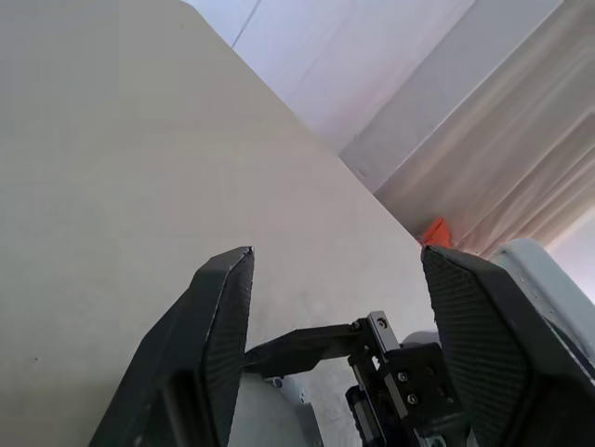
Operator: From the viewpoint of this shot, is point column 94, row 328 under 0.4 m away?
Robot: Yes
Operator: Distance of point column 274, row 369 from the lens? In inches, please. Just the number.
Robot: 7.8
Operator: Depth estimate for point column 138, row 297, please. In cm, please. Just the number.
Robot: 21.7
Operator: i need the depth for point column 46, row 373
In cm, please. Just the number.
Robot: 16.3
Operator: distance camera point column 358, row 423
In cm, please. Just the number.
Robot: 18.9
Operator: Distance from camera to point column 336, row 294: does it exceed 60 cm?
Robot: No
